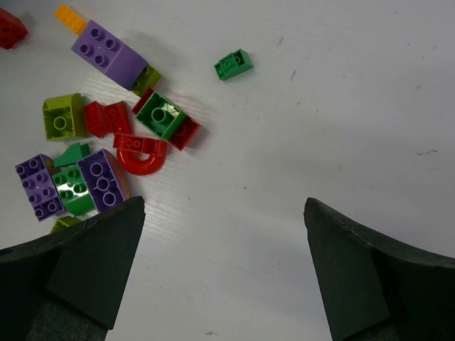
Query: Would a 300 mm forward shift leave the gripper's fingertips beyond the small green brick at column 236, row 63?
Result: Yes
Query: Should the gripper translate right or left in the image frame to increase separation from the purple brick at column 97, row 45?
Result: right
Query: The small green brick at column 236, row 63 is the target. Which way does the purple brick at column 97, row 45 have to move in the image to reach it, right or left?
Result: right
